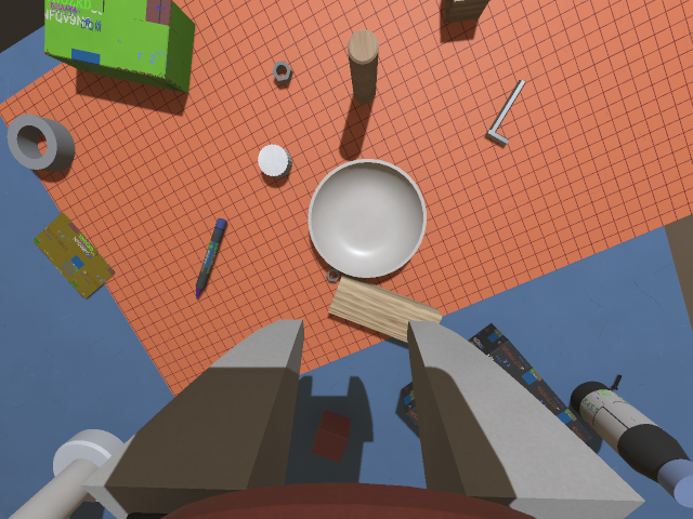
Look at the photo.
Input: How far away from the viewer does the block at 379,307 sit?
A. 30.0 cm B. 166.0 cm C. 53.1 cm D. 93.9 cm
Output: A
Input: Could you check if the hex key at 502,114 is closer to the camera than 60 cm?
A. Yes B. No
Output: A
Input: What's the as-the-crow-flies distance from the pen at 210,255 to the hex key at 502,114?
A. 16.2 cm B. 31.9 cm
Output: B
